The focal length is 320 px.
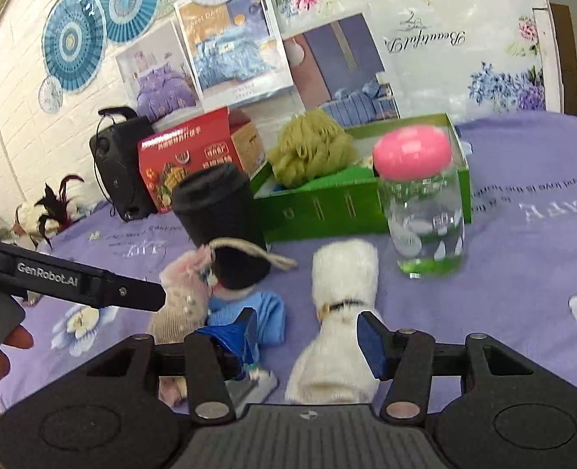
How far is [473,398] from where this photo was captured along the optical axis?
1.99 inches

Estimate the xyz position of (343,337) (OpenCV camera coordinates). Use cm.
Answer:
(3.4, 6.5, 19.7)

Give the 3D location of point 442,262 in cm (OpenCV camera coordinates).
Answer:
(13.0, 2.4, 25.5)

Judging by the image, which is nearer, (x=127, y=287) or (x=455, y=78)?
(x=127, y=287)

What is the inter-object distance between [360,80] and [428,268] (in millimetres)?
398

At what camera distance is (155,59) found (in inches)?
23.90

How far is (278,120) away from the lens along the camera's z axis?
2.052ft

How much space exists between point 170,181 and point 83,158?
0.444 m

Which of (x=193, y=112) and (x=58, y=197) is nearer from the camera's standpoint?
(x=193, y=112)

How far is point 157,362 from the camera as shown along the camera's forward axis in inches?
3.36

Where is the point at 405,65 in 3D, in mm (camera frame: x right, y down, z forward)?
(200, -296, 486)

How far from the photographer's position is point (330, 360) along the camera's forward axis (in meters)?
0.182

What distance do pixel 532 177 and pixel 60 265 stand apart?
474 millimetres

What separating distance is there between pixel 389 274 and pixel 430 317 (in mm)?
71

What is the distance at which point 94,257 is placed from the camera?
56.3 centimetres

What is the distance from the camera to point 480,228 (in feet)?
0.949

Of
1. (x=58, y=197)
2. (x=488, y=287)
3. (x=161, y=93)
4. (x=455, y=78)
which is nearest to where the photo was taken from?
(x=488, y=287)

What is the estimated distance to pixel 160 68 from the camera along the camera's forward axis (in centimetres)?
61.6

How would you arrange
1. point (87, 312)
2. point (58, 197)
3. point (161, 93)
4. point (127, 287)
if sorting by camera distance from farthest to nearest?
point (58, 197)
point (161, 93)
point (87, 312)
point (127, 287)

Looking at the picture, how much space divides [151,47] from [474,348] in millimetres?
773

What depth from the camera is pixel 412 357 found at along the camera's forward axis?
0.259ft

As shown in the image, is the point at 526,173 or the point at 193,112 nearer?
the point at 526,173

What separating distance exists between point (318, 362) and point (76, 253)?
2.178ft
